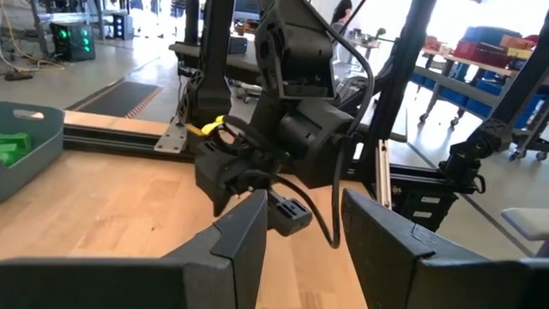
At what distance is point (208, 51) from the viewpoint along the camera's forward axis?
0.468 metres

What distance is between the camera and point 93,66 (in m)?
3.662

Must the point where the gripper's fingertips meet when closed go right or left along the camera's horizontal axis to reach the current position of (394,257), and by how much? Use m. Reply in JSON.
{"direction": "right", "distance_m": 0.017}

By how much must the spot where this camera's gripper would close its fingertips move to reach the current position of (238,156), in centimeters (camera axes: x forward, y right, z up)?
(19.7, -5.2, 1.9)

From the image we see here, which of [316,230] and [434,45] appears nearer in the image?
[316,230]

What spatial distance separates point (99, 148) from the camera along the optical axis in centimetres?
52.8

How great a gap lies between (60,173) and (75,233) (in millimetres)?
154

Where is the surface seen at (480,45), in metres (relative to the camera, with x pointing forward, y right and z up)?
(2.887, 2.143, 1.177)

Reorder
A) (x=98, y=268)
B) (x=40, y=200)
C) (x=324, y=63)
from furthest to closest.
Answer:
(x=40, y=200) → (x=324, y=63) → (x=98, y=268)

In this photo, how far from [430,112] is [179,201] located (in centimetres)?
402.7

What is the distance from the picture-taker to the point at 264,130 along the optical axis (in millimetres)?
300

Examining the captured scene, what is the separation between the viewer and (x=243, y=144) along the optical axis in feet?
1.022

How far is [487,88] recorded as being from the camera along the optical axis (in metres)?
3.091

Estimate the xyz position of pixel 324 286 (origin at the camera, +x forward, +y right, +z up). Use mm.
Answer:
(354, 61, -165)

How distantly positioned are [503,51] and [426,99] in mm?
1222

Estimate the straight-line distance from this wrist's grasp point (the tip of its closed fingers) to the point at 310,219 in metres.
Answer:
0.218

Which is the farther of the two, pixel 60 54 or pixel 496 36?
pixel 60 54

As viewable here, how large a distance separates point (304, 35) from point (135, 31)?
618.3 centimetres

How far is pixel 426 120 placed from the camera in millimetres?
3892

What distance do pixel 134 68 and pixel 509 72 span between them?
4.464 m

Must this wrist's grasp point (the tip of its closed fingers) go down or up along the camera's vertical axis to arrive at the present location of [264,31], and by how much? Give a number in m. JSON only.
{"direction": "up", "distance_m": 0.142}

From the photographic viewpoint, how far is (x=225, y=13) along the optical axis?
0.446 metres

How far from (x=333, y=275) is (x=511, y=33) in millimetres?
3567

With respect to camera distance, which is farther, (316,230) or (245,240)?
(316,230)

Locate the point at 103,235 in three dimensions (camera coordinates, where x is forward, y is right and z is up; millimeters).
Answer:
(363, -229, -104)

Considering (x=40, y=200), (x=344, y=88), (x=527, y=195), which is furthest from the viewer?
(x=527, y=195)

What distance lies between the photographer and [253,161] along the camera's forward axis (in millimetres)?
304
